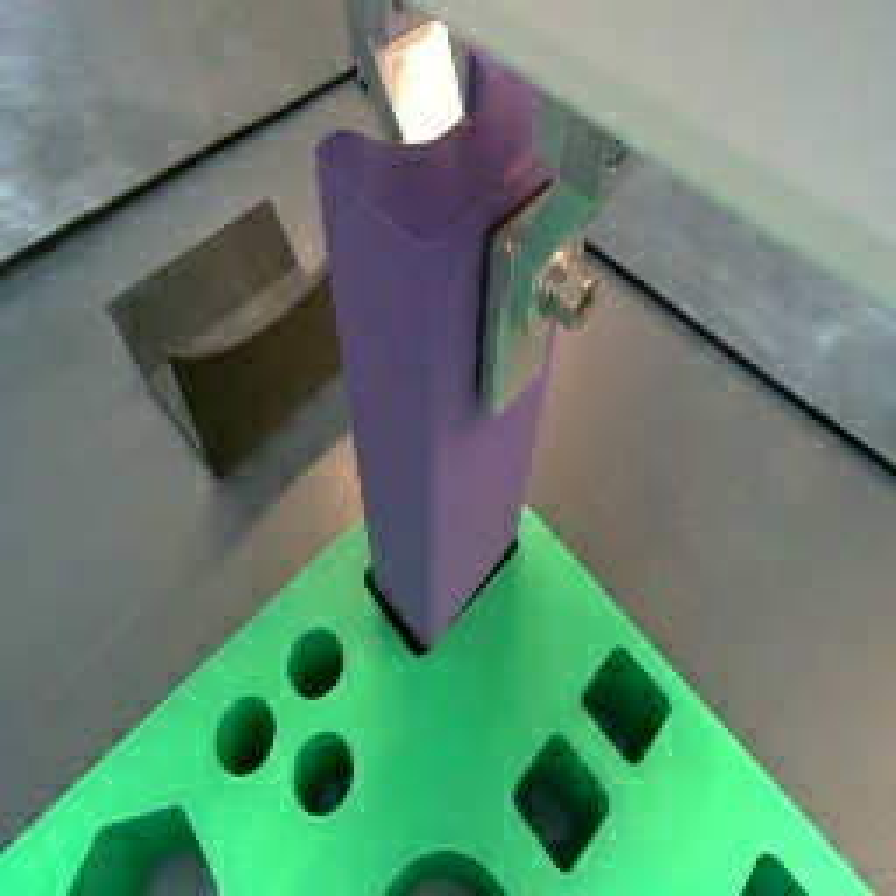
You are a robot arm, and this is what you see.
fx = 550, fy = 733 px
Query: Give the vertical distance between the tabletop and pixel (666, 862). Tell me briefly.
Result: It's 5cm up.
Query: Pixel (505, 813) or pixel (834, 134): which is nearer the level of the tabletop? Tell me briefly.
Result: It's pixel (505, 813).
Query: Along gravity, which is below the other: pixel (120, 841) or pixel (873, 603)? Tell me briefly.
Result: It's pixel (873, 603).
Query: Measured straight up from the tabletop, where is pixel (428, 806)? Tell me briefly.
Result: Its height is 5cm.
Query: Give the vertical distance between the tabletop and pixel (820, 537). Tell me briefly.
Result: It's 0cm up.
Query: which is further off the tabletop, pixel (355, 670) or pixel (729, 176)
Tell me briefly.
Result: Pixel (729, 176) is higher.
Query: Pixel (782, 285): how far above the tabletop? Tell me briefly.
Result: Its height is 3cm.
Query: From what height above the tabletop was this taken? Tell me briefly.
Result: The camera is at 26cm.
